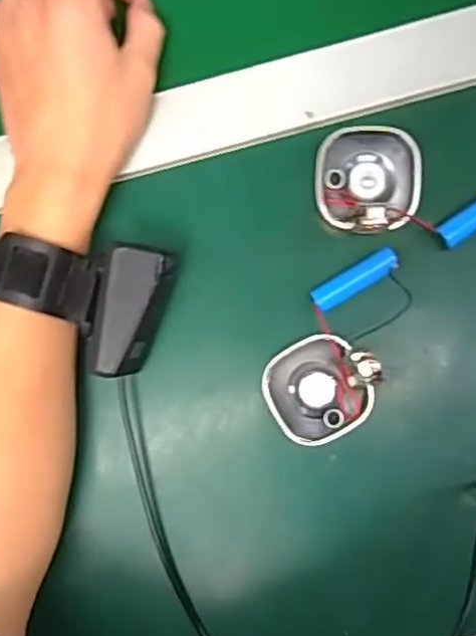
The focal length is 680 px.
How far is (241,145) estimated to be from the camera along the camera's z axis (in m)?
0.39

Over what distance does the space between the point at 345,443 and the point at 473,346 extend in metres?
0.09

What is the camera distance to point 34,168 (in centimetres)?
36.2

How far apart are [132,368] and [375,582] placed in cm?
17.9

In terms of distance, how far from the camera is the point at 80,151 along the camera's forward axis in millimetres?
354

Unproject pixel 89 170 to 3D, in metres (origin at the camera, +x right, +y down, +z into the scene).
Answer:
(-0.074, -0.073, 0.354)

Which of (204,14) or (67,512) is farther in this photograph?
(204,14)

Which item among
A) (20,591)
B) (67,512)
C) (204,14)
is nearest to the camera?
(20,591)

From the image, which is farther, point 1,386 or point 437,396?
point 437,396

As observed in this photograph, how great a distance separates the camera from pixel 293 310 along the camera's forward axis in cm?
38.9

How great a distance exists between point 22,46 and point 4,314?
137 millimetres

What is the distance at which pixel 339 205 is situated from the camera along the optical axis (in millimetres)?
385

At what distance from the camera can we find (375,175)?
14.90 inches

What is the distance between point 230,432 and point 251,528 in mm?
56

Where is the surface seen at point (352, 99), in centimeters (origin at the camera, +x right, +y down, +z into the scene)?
(6.4, -12.0, 39.1)

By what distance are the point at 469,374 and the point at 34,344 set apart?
236 mm

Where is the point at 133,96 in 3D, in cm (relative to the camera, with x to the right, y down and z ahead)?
(-5.4, -11.3, 36.8)

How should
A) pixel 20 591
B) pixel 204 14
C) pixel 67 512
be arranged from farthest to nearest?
pixel 204 14
pixel 67 512
pixel 20 591

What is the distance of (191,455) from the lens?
1.254ft

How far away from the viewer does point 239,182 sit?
38.9cm

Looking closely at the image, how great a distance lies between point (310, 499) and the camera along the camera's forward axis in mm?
375

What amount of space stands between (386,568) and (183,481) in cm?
12.3
